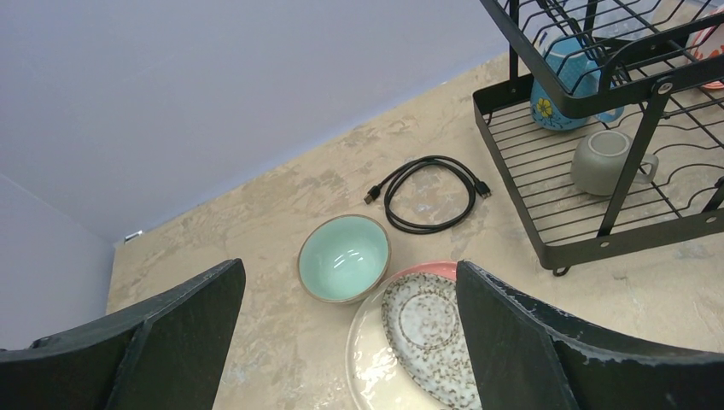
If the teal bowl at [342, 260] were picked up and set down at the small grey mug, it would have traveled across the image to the right.
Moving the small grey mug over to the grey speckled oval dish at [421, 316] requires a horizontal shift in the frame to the left.
